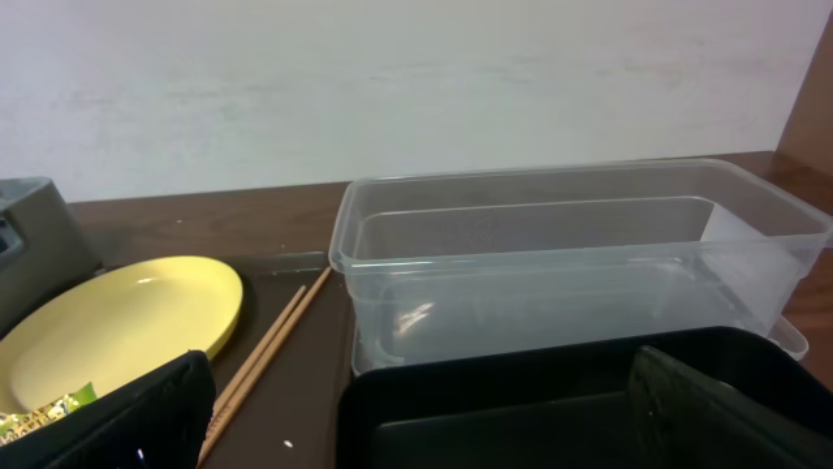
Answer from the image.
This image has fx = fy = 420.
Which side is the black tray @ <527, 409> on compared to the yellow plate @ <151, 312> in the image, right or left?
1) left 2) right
2)
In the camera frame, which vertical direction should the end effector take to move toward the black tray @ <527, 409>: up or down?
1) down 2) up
1)
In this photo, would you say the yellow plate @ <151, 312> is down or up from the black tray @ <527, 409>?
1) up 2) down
1)
